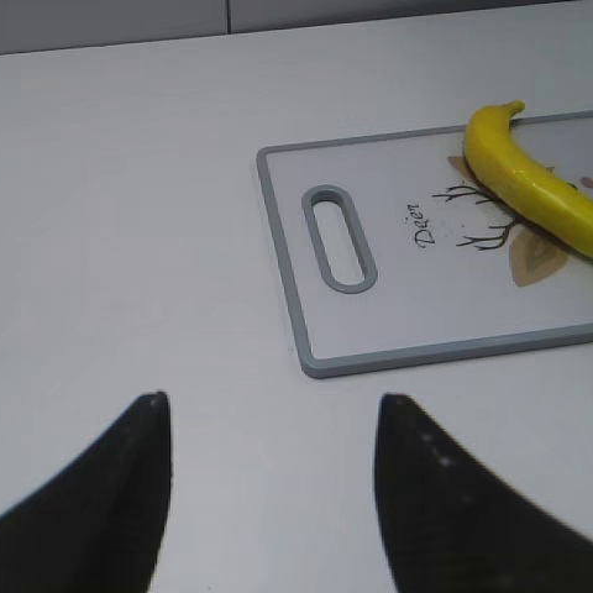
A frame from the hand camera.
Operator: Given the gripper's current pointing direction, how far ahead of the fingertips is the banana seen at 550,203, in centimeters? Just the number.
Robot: 31.7
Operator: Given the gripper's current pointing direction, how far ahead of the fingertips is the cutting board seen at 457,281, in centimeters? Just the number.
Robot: 29.7
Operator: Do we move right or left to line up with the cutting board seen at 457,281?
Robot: right
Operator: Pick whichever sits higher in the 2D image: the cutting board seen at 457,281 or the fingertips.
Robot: The cutting board seen at 457,281
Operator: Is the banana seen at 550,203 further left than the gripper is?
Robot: Nope
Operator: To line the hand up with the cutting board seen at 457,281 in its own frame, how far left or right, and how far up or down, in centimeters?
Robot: 13.3 to the right, then 7.9 down
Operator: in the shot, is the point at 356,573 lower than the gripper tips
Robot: Yep
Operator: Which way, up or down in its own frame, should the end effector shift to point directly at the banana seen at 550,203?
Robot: down
